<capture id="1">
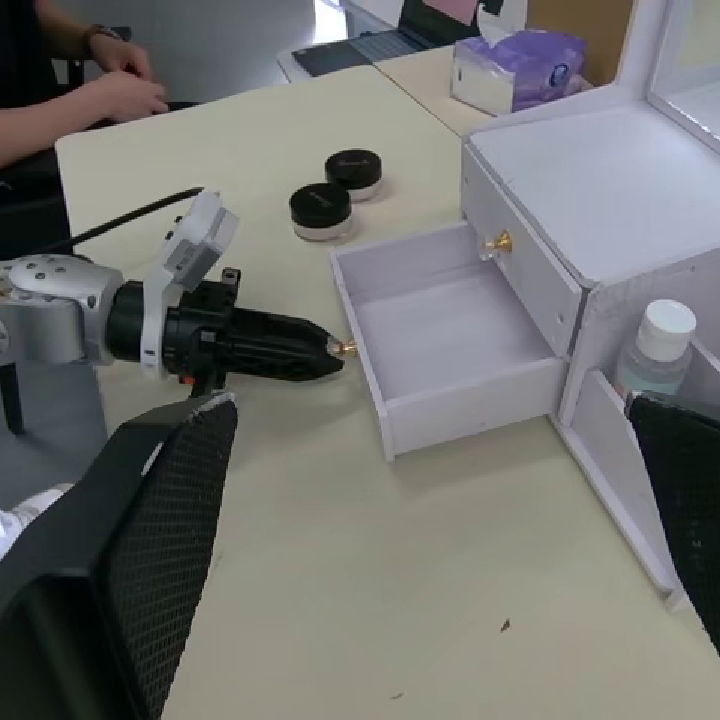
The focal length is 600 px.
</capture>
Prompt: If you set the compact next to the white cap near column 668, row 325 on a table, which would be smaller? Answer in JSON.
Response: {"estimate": "white cap"}

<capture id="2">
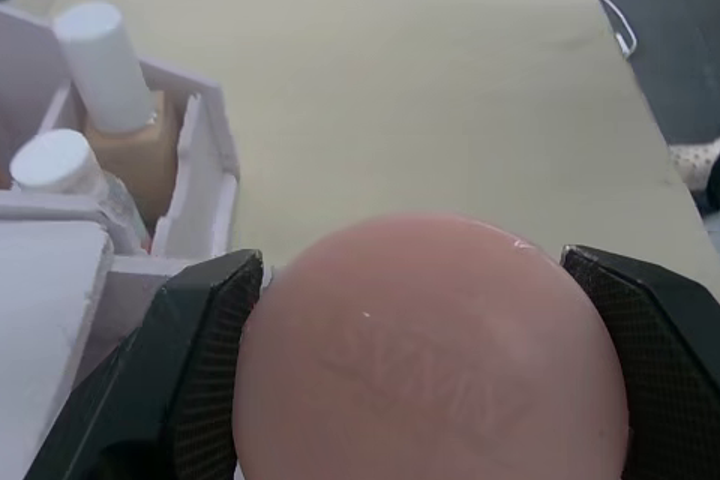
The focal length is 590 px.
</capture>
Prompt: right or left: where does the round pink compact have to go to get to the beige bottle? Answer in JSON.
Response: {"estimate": "left"}

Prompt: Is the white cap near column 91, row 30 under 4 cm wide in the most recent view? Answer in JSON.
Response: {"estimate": true}

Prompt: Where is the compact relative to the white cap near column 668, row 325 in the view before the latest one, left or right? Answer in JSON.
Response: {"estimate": "left"}

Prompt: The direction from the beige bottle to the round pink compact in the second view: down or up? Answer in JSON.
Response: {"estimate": "down"}

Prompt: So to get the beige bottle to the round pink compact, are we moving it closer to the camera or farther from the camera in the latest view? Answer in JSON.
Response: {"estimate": "closer"}

